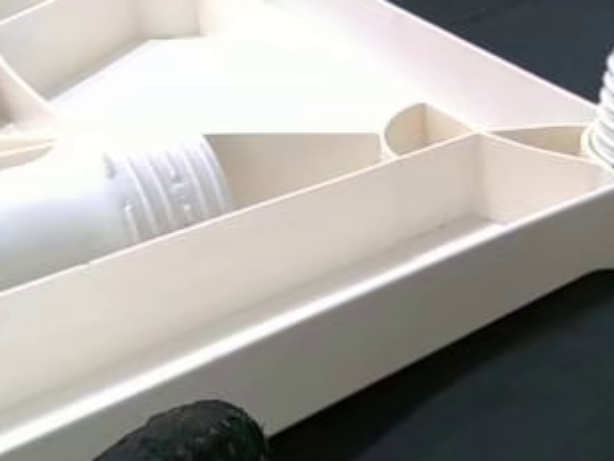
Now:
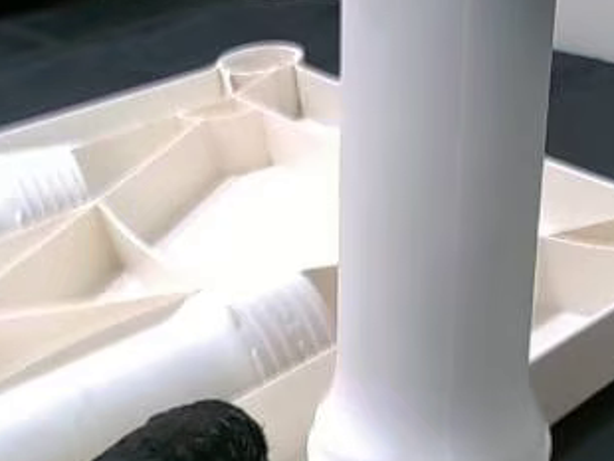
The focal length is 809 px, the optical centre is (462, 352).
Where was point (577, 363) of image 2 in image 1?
[498, 271]
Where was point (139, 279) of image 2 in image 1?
[20, 128]
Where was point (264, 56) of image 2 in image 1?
out of view
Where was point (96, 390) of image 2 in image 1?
out of view
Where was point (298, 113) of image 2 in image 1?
out of view
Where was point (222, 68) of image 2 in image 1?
out of view
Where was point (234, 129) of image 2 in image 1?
out of view
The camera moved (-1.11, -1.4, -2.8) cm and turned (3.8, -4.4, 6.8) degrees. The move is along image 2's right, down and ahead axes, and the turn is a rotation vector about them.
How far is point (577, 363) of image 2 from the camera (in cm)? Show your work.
Match in image 1: (498, 271)
Lens distortion: small
Without the rotation = (498, 271) rotated by (-3.8, 4.4, -6.8) degrees = (553, 317)
Disparity in y = 317 − 363 = -46 px
Pixels from centre = 317 − 352 = -35 px
Depth = (focal length × move down − pixels from centre × move ahead) ÷ disparity = (809 × (-1.4) − (-35) × (-2.8)) ÷ (-46) = (-1132.6 − 98) ÷ (-46) = -1230.6 ÷ (-46) = 26.8 cm
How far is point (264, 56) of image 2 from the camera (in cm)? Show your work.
Match in image 1: out of view, so can't triangulate
Estimated depth ≈ 50.8 cm
